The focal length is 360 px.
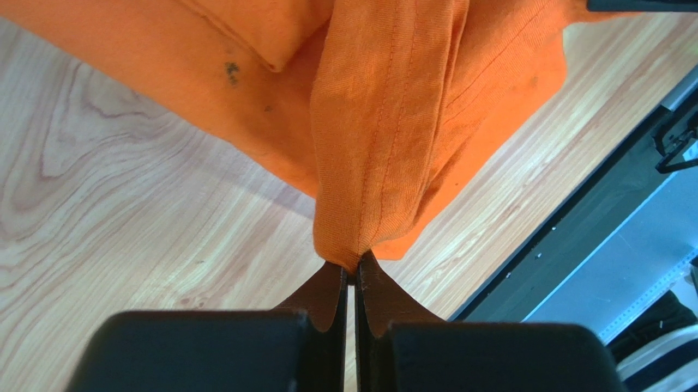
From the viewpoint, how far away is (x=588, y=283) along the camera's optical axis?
0.511 meters

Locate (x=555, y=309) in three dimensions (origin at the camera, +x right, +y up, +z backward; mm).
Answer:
(295, -161, -513)

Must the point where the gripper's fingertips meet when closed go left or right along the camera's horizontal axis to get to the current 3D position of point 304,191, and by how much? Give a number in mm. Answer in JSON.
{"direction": "left", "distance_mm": 29}

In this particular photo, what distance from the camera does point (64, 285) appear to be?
0.629ft

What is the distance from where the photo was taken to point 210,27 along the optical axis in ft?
0.450

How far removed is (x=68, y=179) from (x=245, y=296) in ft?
0.429

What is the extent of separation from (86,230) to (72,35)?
0.334 ft

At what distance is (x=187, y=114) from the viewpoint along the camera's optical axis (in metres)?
0.153

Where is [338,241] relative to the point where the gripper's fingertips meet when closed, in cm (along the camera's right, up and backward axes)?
(-0.4, 0.5, 3.3)

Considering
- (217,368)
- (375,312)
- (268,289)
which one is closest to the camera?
(217,368)

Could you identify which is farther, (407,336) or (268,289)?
(268,289)

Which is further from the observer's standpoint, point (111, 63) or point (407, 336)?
point (111, 63)

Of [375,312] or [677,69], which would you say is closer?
[375,312]

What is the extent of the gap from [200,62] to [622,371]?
1241mm

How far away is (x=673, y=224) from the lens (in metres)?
0.525

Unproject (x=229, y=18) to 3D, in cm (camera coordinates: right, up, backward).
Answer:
(-4.8, 7.0, -13.6)

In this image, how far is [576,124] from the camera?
0.994ft

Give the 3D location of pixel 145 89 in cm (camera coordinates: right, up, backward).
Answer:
(-8.4, 4.5, -14.1)

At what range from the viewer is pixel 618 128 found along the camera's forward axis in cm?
33.3

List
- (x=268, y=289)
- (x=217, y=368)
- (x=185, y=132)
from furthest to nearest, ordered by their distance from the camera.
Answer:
(x=268, y=289)
(x=185, y=132)
(x=217, y=368)

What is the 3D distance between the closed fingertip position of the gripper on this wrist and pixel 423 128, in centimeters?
5.7

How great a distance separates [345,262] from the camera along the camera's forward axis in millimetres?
110

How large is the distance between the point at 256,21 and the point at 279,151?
0.064 metres

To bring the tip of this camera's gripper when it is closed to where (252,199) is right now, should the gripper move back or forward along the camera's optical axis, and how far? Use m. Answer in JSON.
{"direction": "forward", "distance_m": 0.062}

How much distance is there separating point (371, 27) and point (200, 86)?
0.075 metres

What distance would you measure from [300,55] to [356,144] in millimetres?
65

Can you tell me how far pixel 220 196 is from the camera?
0.661 feet
